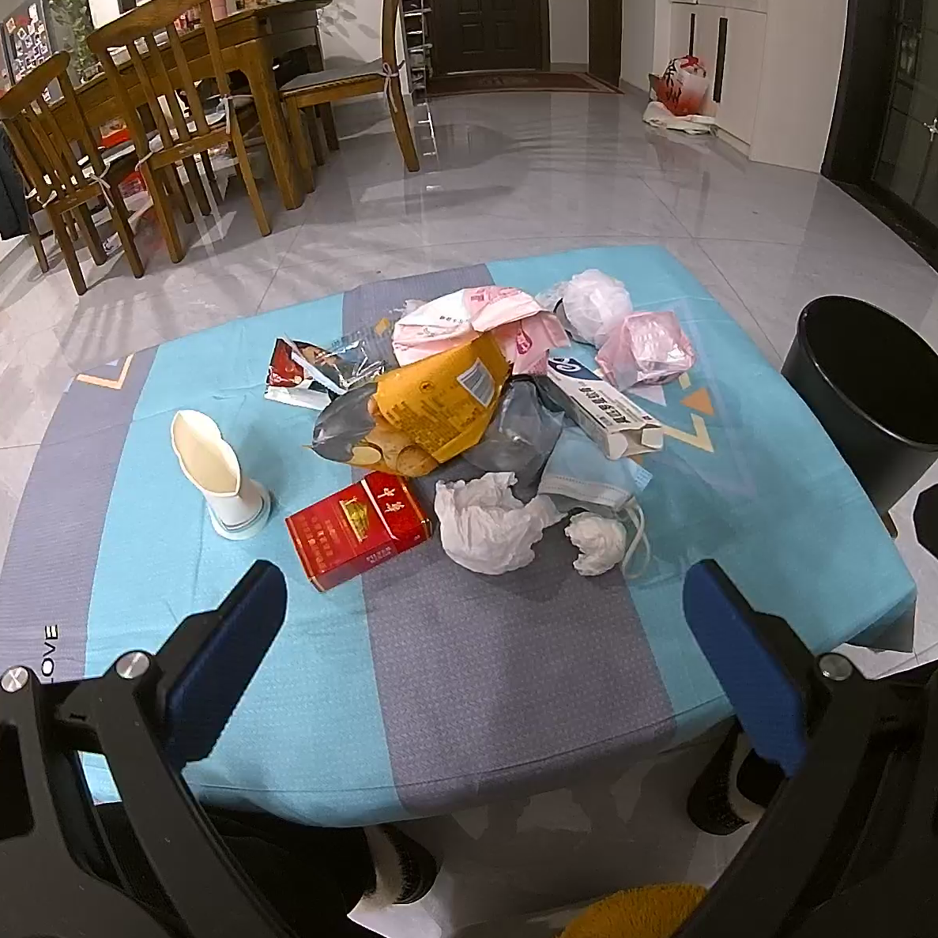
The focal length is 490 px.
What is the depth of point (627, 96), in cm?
264.3
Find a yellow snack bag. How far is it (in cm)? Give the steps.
Position in the image: (438, 400)
Opposite edges: (397, 428), (507, 361)
Apparent size = √((507 - 397)² + (428 - 361)²) = 129 px
True size ≈ 7.4 cm
Distance from the camera = focal length × true size / apparent size = 490 × 7.4 / 129 = 28.1 cm
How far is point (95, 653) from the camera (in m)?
0.25
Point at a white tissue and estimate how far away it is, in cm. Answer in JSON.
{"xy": [491, 535], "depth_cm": 28.1}
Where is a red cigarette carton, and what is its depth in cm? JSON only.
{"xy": [368, 521], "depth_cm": 30.8}
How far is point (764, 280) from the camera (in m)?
1.08
